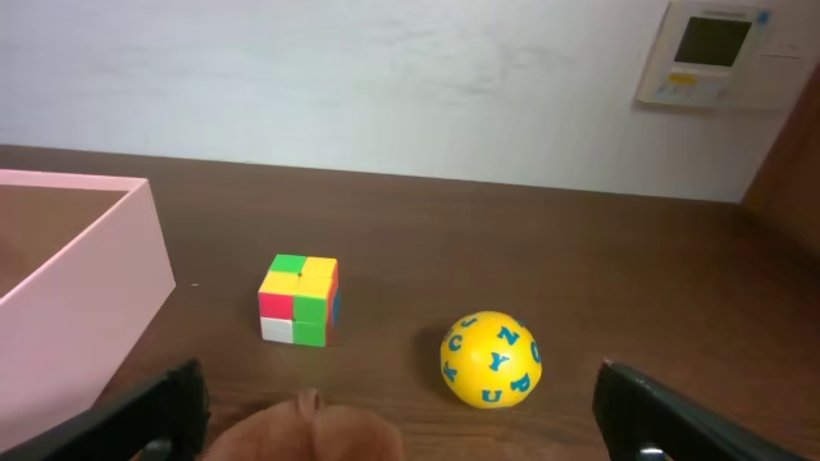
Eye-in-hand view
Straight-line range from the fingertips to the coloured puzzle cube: 22.2 cm.
